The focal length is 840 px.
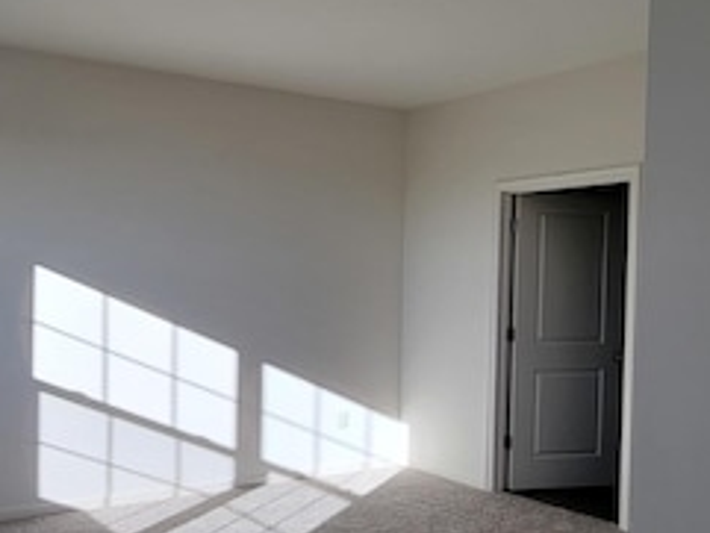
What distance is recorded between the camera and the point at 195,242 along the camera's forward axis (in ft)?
16.7

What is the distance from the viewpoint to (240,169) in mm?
5309

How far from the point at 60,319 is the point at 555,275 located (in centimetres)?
322

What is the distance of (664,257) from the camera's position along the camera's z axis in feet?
4.50

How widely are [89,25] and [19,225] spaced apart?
1.13 metres

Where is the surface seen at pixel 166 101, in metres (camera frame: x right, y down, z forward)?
(-1.14, -0.99, 4.95)

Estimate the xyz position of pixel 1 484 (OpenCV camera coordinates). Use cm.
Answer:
(-192, 118, 423)

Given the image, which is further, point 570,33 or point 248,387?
point 248,387

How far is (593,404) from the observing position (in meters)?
6.13

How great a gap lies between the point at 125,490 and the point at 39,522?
0.60 metres

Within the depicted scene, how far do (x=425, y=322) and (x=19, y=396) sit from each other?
290 centimetres

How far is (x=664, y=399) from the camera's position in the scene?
4.49 ft

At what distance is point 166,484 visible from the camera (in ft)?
16.3

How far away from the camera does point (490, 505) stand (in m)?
5.31

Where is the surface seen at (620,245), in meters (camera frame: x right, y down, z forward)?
(1.71, -0.13, 6.14)

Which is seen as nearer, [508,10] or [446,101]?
[508,10]

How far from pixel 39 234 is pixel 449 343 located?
2854 mm

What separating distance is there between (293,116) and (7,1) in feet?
7.70

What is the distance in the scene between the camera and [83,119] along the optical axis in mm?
4562

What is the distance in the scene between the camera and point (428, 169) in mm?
6080
